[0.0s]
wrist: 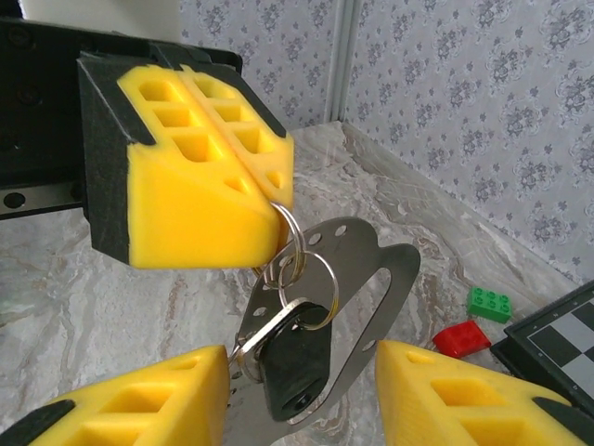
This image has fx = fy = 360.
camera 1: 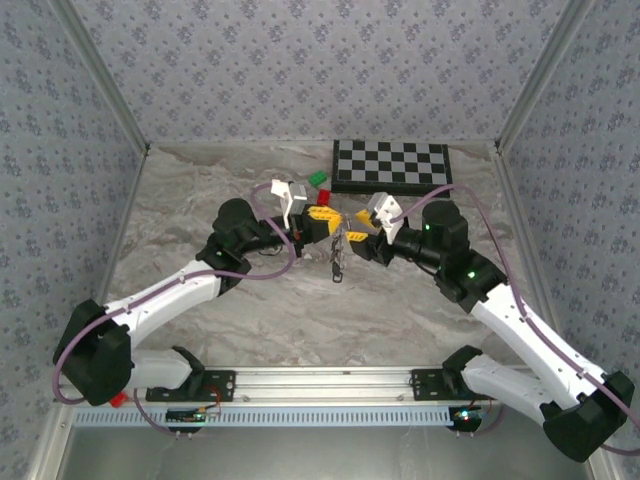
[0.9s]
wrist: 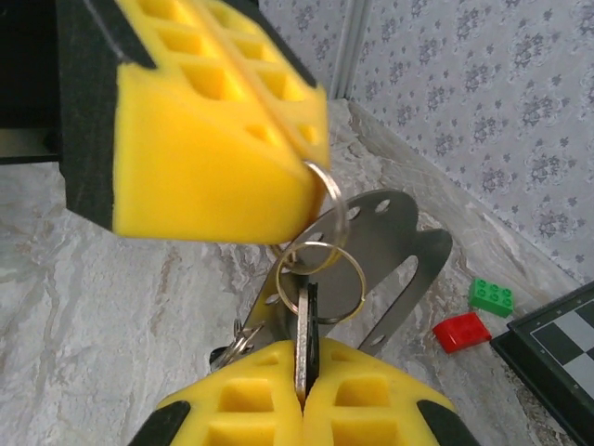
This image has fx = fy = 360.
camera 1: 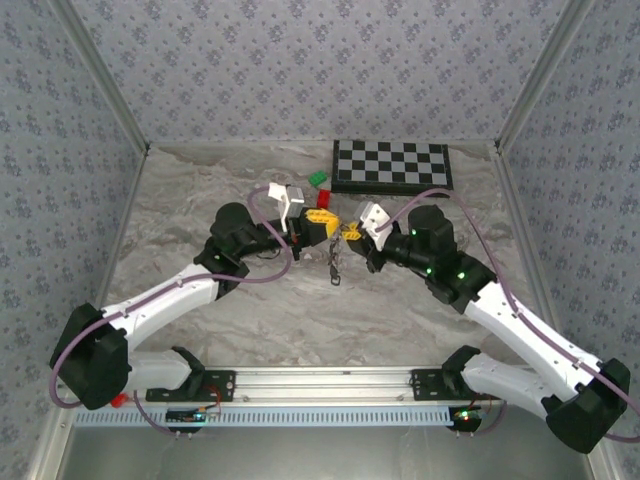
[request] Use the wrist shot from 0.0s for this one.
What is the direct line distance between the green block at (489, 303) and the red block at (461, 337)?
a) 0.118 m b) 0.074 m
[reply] b) 0.074 m
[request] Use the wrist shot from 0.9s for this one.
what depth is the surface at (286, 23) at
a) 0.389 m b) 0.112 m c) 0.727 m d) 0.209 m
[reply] c) 0.727 m
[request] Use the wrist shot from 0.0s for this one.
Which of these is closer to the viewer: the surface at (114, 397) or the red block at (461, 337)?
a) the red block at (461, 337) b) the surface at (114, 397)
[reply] b) the surface at (114, 397)
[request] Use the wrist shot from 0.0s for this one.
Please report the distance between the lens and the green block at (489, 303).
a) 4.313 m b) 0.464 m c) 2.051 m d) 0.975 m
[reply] b) 0.464 m
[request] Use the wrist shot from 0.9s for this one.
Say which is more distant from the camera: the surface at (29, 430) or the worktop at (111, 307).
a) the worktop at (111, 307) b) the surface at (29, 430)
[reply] a) the worktop at (111, 307)
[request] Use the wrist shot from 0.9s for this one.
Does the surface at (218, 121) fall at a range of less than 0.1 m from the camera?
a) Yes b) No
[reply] a) Yes
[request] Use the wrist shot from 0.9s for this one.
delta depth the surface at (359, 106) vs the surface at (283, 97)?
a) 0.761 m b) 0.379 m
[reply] a) 0.761 m
